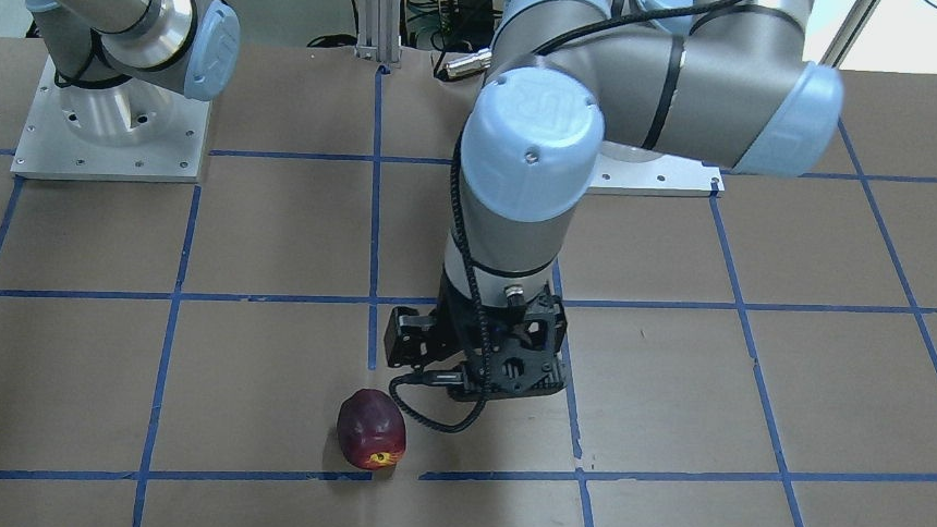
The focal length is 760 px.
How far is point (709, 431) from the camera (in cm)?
90.0
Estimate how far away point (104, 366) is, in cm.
90.3
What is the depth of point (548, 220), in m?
0.45
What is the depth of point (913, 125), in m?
1.18
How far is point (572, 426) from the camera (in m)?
0.90
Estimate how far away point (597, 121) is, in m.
0.41
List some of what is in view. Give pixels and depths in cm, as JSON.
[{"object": "dark red apple", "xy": [370, 425], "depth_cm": 80.4}]
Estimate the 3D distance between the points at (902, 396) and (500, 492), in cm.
52.3
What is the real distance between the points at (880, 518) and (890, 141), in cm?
62.7
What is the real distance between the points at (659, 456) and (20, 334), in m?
0.78
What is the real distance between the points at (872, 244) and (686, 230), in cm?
25.8
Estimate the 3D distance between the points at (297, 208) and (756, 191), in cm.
65.6
